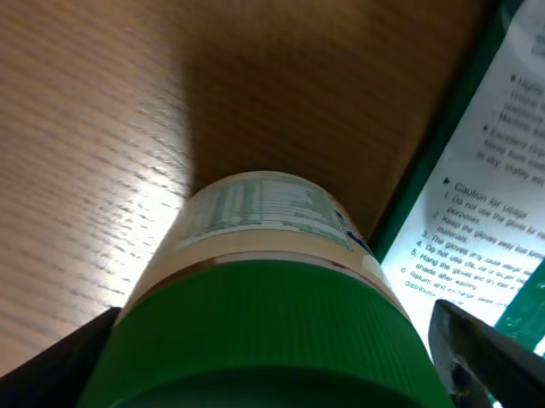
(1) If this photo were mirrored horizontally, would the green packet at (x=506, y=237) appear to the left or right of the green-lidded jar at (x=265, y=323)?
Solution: left
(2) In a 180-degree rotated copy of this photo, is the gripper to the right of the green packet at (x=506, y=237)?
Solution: yes
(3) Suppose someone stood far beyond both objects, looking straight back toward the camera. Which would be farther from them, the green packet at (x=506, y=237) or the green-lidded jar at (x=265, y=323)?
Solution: the green-lidded jar
